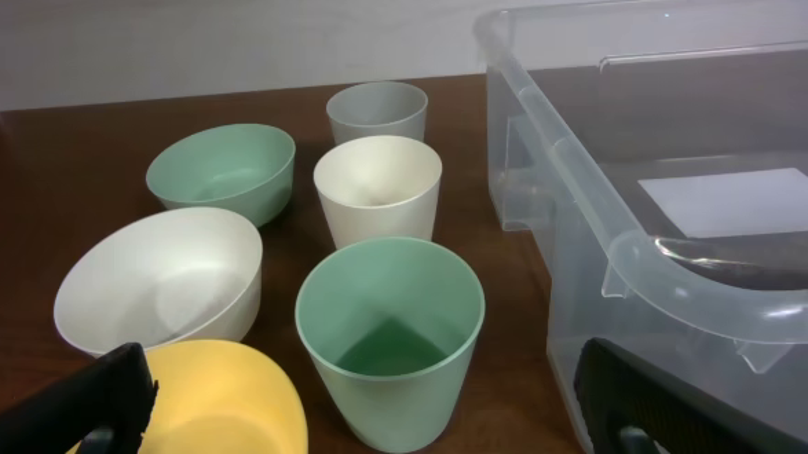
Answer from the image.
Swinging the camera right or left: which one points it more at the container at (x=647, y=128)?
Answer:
Right
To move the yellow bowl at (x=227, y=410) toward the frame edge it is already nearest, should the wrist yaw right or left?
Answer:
Right
